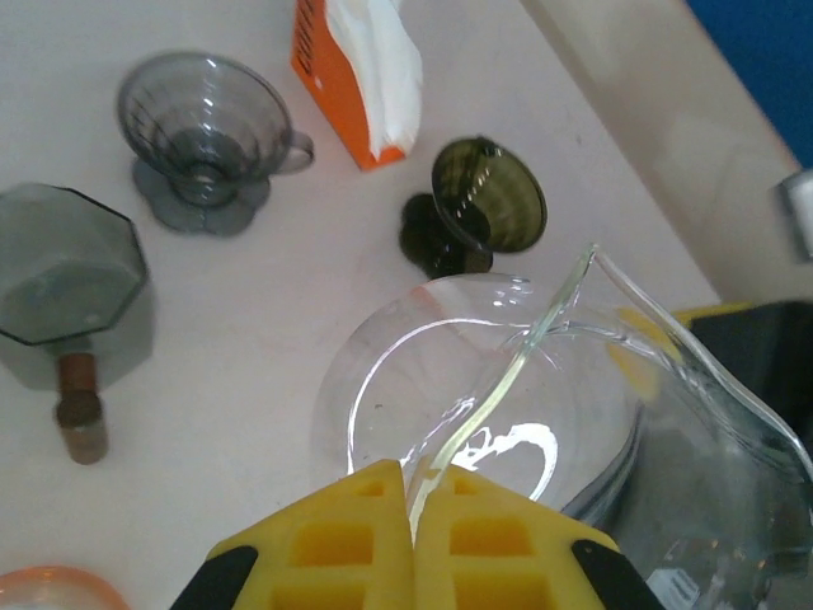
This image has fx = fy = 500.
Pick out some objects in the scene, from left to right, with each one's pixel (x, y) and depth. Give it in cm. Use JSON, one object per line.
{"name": "gray glass cup", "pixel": [207, 134], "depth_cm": 35.6}
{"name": "orange tissue pack", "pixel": [318, 59], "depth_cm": 41.4}
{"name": "dark green glass cup", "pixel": [483, 201], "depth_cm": 44.4}
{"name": "black plastic object", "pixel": [767, 348], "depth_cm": 20.4}

